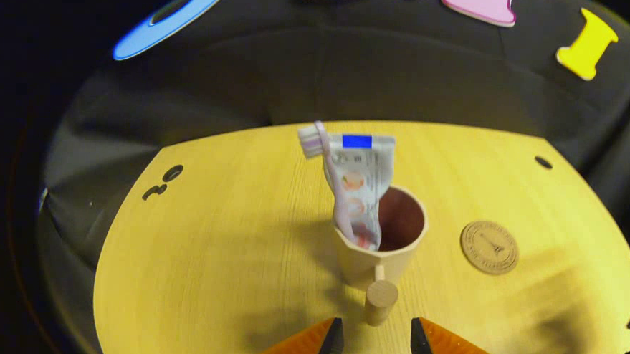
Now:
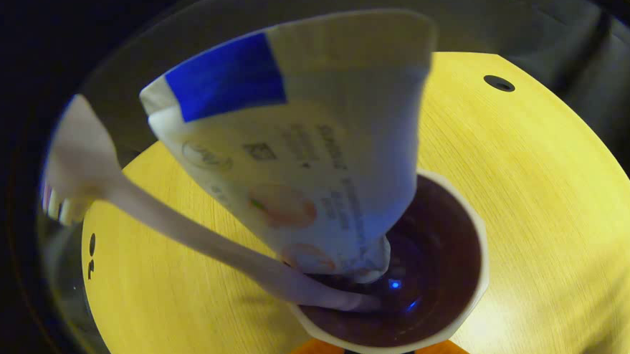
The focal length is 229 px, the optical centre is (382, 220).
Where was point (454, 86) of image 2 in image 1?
[516, 159]
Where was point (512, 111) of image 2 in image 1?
[550, 182]
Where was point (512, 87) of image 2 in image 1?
[551, 167]
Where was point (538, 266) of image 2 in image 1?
[561, 260]
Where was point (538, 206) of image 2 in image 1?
[560, 232]
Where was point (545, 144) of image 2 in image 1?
[566, 203]
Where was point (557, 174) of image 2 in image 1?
[571, 219]
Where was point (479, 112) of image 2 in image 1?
[532, 179]
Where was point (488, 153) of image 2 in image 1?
[536, 201]
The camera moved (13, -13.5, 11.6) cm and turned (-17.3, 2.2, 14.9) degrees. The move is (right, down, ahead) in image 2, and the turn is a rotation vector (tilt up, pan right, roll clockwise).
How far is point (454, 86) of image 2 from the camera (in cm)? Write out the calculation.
Same point in image 1: (516, 159)
Lens distortion: too large to triangulate
Estimated depth ≈ 24.8 cm
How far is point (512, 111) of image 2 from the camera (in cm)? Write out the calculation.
Same point in image 1: (550, 182)
Lens distortion: too large to triangulate
Estimated depth ≈ 23.8 cm
